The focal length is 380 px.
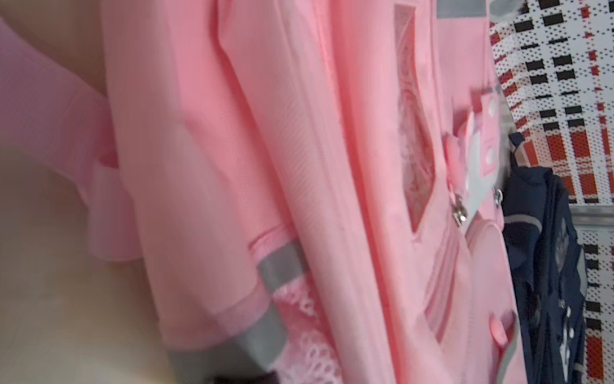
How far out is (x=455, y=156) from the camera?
0.724 ft

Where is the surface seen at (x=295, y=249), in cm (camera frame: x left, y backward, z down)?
(0.4, -10.5, 1.4)

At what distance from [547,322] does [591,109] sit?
0.373 m

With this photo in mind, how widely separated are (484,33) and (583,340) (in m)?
0.679

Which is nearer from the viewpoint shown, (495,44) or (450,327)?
(450,327)

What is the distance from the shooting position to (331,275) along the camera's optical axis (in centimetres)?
10.5

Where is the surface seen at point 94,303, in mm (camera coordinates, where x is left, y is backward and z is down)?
(74, -124, 36)

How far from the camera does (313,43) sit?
9.8cm

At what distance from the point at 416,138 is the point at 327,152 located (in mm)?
98

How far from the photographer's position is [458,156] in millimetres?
225

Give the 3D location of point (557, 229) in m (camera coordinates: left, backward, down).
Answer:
(-0.316, -0.562, 0.042)

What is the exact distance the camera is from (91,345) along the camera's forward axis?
124mm

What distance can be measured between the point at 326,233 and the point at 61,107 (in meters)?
0.094

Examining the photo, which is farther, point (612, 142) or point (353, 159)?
point (612, 142)

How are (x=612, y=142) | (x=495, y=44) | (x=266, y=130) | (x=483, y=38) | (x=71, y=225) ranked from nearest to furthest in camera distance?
(x=266, y=130) → (x=71, y=225) → (x=483, y=38) → (x=495, y=44) → (x=612, y=142)

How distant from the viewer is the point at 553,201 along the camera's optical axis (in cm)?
56.3

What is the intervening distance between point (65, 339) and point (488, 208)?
0.849ft

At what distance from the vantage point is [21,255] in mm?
105

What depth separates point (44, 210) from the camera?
0.110m

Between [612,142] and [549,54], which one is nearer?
[549,54]

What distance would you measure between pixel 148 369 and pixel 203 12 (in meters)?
0.123

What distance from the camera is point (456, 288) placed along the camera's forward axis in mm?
203

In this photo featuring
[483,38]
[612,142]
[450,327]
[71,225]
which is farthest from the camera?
[612,142]
